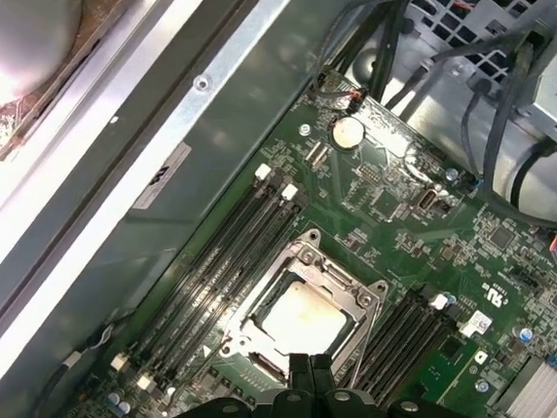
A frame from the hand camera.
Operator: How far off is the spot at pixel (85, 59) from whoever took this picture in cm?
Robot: 28.4 cm
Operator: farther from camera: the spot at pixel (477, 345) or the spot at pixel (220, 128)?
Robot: the spot at pixel (477, 345)
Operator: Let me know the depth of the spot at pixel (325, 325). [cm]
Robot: 24.2 cm
